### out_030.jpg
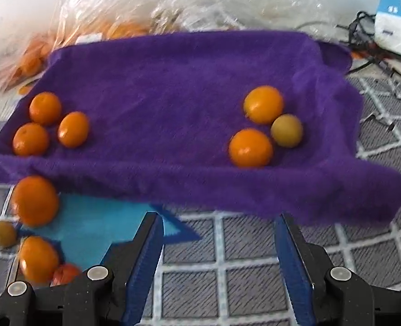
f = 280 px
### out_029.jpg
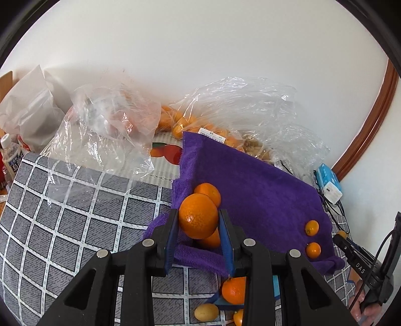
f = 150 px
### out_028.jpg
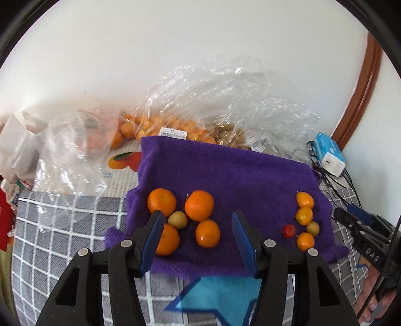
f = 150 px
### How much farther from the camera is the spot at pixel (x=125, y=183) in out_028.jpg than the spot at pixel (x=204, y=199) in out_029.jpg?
5.0 in.

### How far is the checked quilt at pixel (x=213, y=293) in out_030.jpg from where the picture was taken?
6.6 in.

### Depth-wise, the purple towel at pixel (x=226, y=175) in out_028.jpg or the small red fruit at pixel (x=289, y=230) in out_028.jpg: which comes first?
The small red fruit.

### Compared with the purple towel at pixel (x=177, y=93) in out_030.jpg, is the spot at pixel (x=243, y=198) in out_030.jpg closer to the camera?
Yep.

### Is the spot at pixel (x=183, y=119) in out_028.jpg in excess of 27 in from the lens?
Nope.

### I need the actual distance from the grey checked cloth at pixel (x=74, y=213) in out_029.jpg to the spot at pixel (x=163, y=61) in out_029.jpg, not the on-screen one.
13.6 in.

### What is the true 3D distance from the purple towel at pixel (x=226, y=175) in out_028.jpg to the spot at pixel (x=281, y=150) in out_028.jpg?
6.1 in.

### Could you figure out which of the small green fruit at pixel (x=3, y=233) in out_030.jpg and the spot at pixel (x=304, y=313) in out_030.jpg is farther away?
The small green fruit at pixel (x=3, y=233) in out_030.jpg.

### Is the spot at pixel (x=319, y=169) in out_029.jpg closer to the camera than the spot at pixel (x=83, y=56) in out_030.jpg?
Nope.

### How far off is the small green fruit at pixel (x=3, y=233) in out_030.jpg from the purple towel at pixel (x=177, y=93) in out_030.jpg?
8.8 in.

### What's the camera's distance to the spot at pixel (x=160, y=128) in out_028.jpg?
11.6 in.

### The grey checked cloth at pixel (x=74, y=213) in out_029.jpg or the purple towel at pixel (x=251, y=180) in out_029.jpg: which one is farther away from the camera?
The purple towel.

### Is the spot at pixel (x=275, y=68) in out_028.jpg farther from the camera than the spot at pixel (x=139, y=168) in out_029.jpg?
Yep.

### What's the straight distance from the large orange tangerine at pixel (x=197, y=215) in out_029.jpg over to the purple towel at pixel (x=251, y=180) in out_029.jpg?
8.7 in.

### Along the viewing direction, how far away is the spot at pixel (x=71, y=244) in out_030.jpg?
7.9 in.

